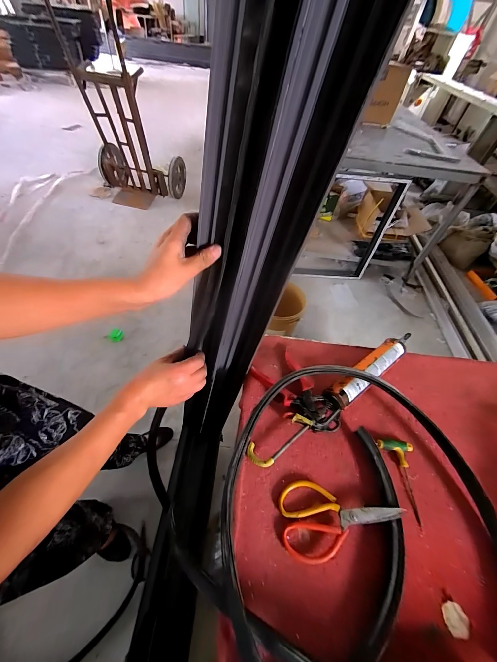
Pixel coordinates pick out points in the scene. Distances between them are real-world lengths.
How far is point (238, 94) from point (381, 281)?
226.7 cm

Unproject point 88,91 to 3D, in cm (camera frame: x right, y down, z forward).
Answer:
(-125.2, -187.5, 197.2)

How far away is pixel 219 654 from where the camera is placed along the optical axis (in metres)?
0.338

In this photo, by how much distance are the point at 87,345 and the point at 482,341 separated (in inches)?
102.70

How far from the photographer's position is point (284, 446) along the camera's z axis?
1.614ft

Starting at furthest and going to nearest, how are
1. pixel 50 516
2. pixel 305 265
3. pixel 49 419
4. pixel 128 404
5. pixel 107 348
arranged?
pixel 305 265 > pixel 107 348 > pixel 49 419 > pixel 128 404 > pixel 50 516

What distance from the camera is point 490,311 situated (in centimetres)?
200.6

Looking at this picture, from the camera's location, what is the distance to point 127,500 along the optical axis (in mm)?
1091

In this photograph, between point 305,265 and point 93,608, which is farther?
point 305,265

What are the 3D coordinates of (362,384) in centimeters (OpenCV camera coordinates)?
(24.0, 11.1, 56.7)

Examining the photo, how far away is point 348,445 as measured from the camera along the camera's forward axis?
52.2 centimetres

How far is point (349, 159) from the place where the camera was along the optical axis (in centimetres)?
156.5

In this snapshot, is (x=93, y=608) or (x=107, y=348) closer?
(x=93, y=608)

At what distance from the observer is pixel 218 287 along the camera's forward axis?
1.279 feet

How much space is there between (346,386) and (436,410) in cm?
23.0

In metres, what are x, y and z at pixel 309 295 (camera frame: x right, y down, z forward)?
(0.459, -0.275, 2.017)

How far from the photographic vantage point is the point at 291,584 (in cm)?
39.3

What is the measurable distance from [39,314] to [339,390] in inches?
20.15

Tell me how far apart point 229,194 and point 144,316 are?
5.028 ft

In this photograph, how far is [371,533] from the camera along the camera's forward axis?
0.435 metres

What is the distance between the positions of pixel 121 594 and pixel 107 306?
1138 mm

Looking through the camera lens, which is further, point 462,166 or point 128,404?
point 462,166

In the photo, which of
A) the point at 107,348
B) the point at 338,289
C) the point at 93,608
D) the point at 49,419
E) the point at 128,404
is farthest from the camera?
the point at 338,289
